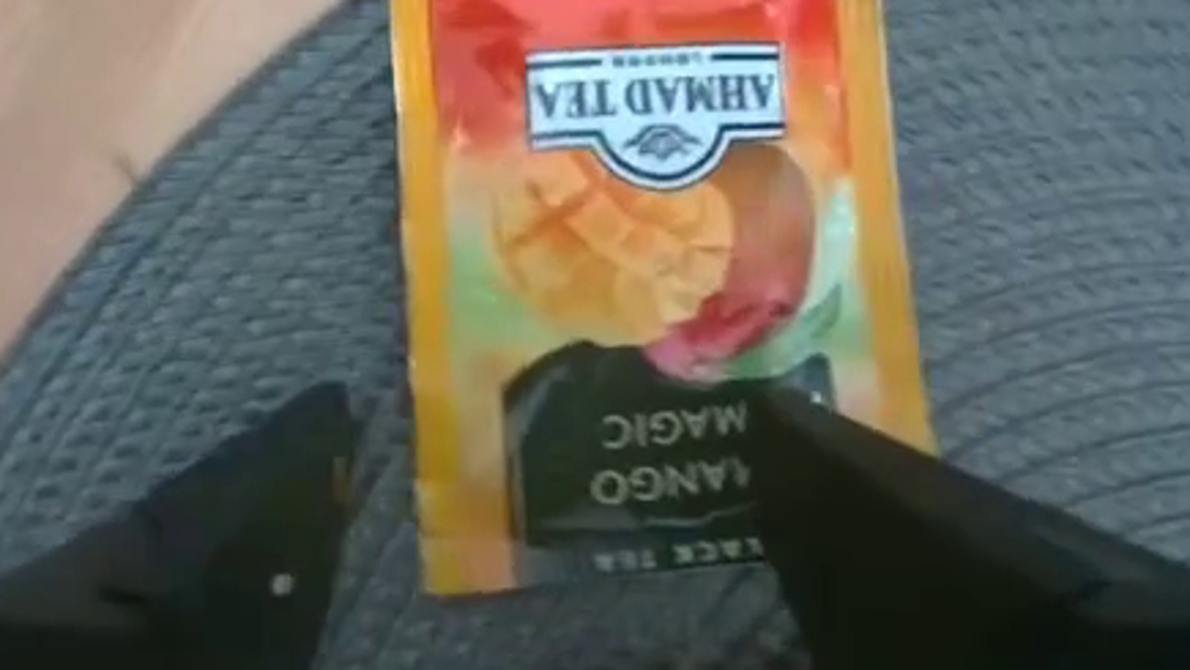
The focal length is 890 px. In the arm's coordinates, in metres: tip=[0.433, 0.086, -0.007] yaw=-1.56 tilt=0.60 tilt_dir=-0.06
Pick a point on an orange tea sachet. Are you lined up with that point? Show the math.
Orange tea sachet: at (660, 258)
Spot straight below the gripper: (559, 427)
Offset right in the picture ≈ 0.012 m
Offset up in the picture ≈ 0.019 m
Picture right, in the arm's axes = (cos(yaw), sin(yaw)) = (cos(-1.56), sin(-1.56)) = (0.011, -1.000)
Picture up, in the arm's axes = (-sin(yaw), cos(yaw)) = (1.000, 0.011)
Move = offset right · picture right + offset up · picture up = 0.012 · (0.011, -1.000) + 0.019 · (1.000, 0.011) = (0.019, -0.012) m
Target = tip + move = (0.433, 0.086) + (0.019, -0.012) = (0.452, 0.074) m
Length of the move = √(0.019² + (-0.012)²) = 0.022 m
Lined up (within 0.02 m)? 0.022 ≥ 0.02, so no
